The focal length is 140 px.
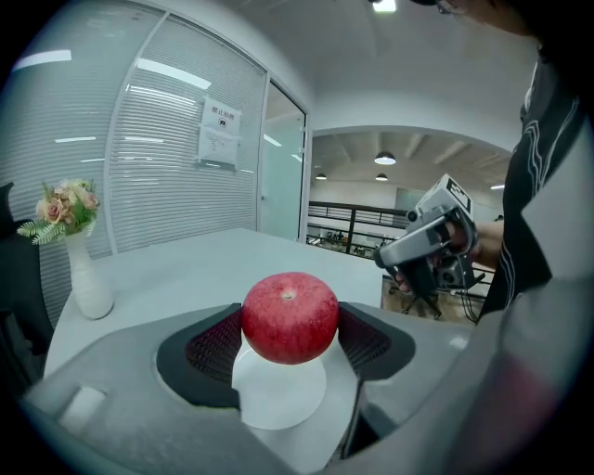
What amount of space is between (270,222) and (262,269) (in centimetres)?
129.1

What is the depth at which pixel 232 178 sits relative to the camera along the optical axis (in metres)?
1.011

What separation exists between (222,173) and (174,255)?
27.12 inches

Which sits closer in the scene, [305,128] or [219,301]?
[219,301]

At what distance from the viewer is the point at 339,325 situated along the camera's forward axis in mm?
83

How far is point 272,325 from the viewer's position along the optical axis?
71 mm

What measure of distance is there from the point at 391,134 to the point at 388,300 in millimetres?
4280

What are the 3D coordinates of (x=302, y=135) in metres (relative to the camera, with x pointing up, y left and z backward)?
(1.518, -0.106, -1.856)

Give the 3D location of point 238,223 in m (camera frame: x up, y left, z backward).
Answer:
(0.109, 0.479, -1.146)

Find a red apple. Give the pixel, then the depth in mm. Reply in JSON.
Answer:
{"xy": [289, 318], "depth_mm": 71}

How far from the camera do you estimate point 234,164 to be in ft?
3.259

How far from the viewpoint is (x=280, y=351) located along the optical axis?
0.225 feet

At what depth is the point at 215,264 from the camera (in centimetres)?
48.3

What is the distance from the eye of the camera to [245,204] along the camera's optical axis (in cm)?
117.1

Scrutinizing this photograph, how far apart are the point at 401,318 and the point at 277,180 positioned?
1.790 meters

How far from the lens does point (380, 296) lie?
34.0 cm

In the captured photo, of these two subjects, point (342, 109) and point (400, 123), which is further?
point (342, 109)

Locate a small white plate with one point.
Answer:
(277,394)

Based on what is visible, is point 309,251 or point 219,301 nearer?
point 219,301
